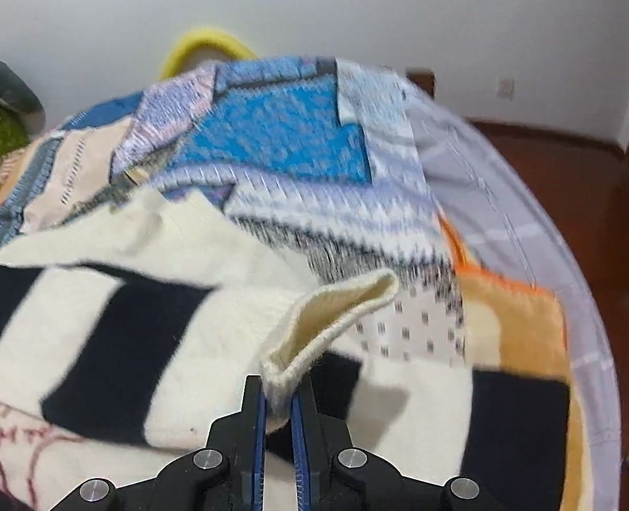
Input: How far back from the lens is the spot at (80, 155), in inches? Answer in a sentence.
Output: The spot at (80, 155) appears at a camera distance of 22.3 inches.
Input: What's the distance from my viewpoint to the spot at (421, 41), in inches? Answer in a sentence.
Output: The depth of the spot at (421, 41) is 49.0 inches.
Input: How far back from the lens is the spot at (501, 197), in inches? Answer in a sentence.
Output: The depth of the spot at (501, 197) is 16.1 inches.
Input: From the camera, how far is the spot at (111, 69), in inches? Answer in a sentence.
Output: The spot at (111, 69) has a depth from the camera of 48.0 inches.
